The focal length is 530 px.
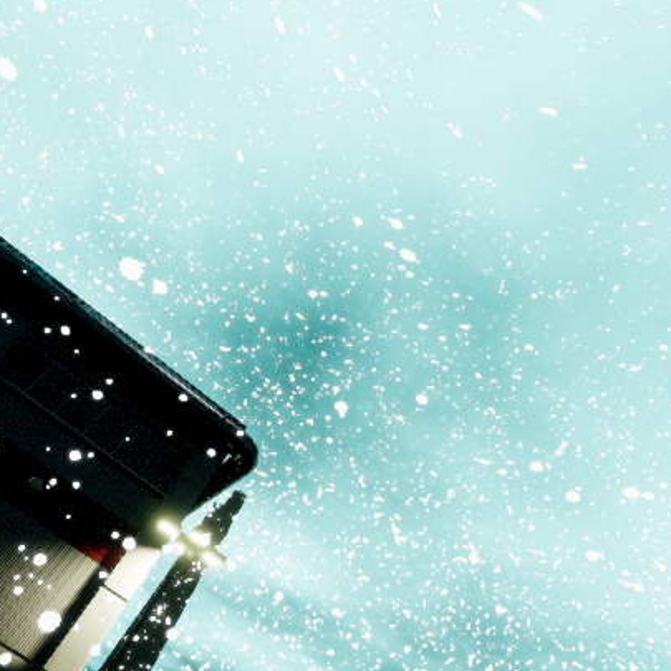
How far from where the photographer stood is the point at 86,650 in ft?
47.4

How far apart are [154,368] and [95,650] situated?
42.2 feet

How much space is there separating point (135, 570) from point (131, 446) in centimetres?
426

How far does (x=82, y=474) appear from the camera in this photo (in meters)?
16.9

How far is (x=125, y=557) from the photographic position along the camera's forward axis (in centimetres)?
1620

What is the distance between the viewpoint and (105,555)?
52.8 feet

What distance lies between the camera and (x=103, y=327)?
1853 cm

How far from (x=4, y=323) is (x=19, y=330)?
494 millimetres

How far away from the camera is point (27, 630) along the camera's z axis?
46.3 ft

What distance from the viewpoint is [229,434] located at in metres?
19.1

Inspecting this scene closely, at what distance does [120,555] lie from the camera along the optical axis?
16.3 m

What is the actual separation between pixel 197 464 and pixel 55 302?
750 centimetres

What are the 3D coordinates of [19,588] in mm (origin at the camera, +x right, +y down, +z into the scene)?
(-5785, 4679, 9156)

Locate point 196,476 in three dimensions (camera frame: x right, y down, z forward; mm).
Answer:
(-5121, 5273, 18793)

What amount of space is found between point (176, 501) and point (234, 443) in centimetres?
283

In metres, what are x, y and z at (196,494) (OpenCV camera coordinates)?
(-5.04, 5.84, 18.45)

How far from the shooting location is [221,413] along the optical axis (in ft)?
64.1
